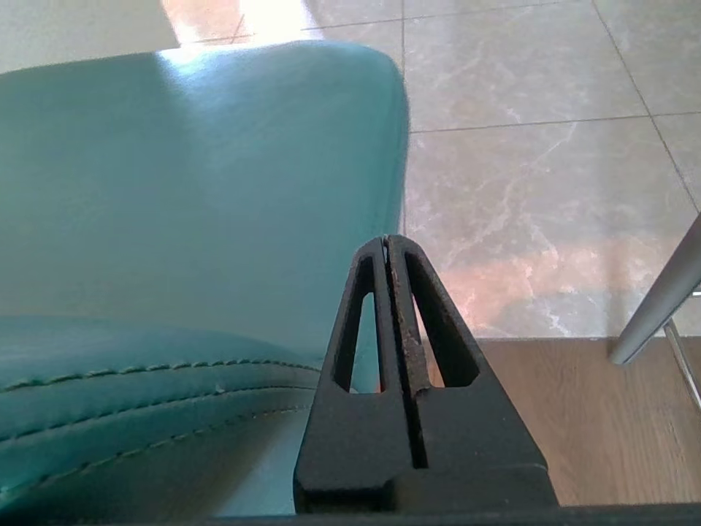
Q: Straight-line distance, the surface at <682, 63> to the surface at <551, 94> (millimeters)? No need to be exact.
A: 365 mm
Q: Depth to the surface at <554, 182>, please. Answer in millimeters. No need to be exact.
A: 1090 mm
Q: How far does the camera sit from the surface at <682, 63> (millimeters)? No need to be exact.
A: 1272 mm
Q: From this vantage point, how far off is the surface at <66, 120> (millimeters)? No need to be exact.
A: 366 mm
